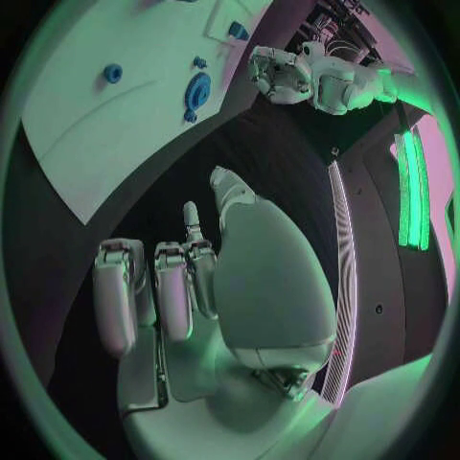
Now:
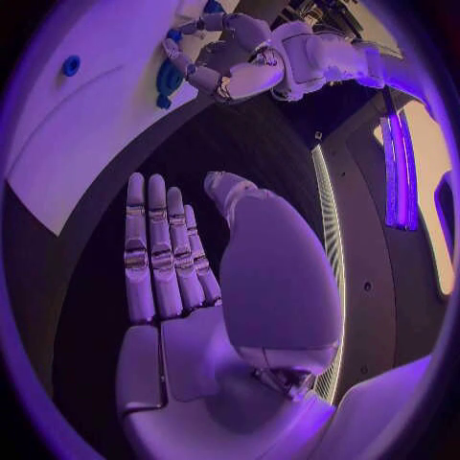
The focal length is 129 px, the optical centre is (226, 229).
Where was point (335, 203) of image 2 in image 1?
[351, 222]
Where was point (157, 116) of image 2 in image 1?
[183, 128]
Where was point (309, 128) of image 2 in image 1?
[325, 144]
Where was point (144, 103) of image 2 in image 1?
[173, 115]
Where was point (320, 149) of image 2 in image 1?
[336, 165]
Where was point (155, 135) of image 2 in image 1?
[180, 146]
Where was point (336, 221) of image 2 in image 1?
[351, 241]
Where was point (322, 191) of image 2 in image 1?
[338, 209]
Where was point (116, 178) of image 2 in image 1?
[142, 182]
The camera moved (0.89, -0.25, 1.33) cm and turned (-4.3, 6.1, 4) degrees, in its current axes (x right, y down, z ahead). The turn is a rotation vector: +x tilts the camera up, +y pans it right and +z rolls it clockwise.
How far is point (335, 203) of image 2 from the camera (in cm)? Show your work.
Same point in image 1: (351, 222)
Lens distortion: too large to triangulate
Estimated depth: about 165.8 cm
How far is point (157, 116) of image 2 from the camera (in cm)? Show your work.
Same point in image 1: (183, 128)
Lens distortion: too large to triangulate
Estimated depth: about 19.0 cm
